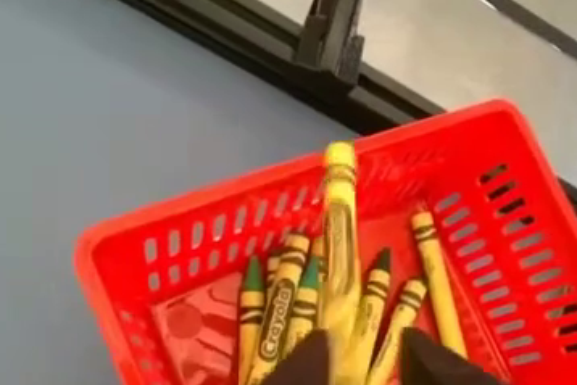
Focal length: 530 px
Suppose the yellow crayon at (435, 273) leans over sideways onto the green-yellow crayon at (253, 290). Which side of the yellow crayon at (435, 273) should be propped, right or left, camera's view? Left
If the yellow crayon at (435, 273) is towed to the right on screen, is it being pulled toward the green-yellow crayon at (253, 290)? No
